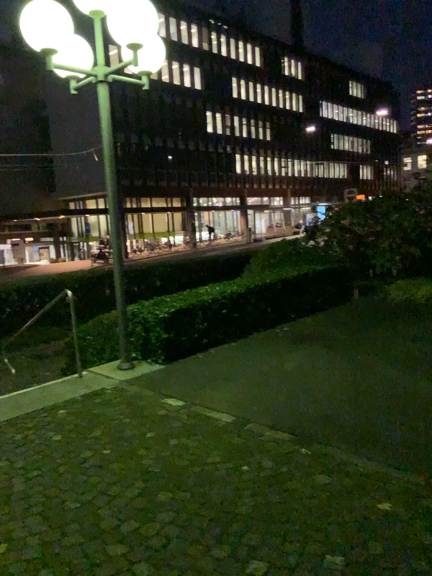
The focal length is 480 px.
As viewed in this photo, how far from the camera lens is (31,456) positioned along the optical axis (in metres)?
3.41

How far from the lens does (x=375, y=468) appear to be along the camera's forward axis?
292 cm

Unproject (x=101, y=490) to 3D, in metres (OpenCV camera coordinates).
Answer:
(-0.68, 1.25, 2.88)

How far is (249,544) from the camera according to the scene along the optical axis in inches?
90.2

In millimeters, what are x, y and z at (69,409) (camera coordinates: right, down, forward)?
(-1298, 1142, 4289)

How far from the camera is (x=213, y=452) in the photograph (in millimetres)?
3289

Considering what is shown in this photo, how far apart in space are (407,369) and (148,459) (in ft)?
9.49

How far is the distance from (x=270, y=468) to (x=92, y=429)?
154 cm

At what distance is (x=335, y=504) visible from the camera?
101 inches

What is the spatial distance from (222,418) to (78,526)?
1.56m

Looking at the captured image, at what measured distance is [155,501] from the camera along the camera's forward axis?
2715mm

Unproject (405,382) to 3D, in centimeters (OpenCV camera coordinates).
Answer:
(176, 93, 445)

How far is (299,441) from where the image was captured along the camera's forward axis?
3.37 metres

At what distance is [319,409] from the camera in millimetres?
3934

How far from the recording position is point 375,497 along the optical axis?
260cm
